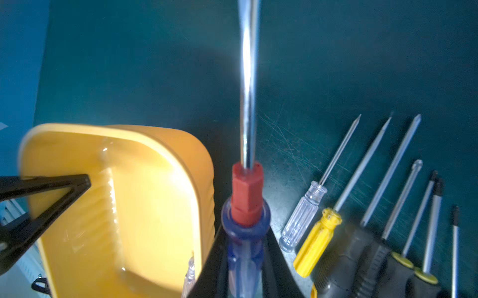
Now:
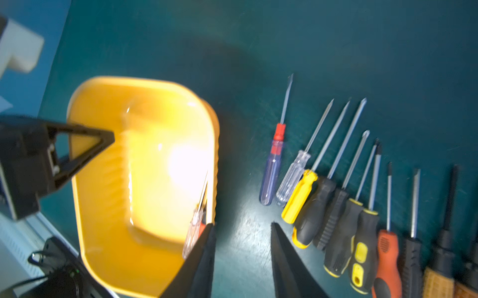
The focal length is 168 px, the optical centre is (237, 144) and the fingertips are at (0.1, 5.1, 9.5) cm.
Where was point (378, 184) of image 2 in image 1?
[438, 236]
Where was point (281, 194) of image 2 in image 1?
[289, 235]
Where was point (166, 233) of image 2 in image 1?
[162, 279]
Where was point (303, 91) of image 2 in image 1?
[321, 103]
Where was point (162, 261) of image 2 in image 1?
out of view
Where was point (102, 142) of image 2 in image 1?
[73, 191]
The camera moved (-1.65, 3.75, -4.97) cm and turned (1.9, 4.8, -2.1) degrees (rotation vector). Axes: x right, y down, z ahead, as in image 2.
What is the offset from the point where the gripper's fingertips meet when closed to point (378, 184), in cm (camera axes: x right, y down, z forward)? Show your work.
In image 1: (438, 236)
Lens distortion: small
Corrected for the turn = (438, 236) rotated by (-1.9, -4.8, 2.1) degrees = (407, 241)
Parallax in y = 241 - 184 = 57 px
Pixels from centre = 241 - 144 = 97 px
Depth = (focal length * move down - pixels from centre * move ahead) / parallax = (168 * 3.75 - 97 * (-4.97)) / 57 = (630 - (-482.09)) / 57 = 1112.09 / 57 = 19.5 cm
Right of the camera ~ 16.4 cm
Down from the camera ~ 4.4 cm
Offset = (right, down, depth) - fingertips = (16.4, 4.4, 19.5) - (0.1, 5.1, 9.5) = (16.3, -0.7, 10.0) cm
Between the fingers? no
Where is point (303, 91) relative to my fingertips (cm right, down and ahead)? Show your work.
In image 1: (321, 103)
Lens distortion: small
Corrected for the turn = (321, 103) rotated by (-1.9, -4.8, 2.1) degrees = (305, 113)
Parallax in y = 113 - 91 = 22 px
Pixels from centre = 113 - 144 = -31 px
Depth = (focal length * move down - pixels from centre * move ahead) / parallax = (168 * 3.75 - (-31) * (-4.97)) / 22 = (630 - 154.07) / 22 = 475.93 / 22 = 21.6 cm
Right of the camera ~ 8.5 cm
Down from the camera ~ -6.4 cm
Offset = (right, down, depth) - fingertips = (8.5, -6.4, 21.6) - (0.1, 5.1, 9.5) = (8.4, -11.5, 12.1) cm
Between the fingers? no
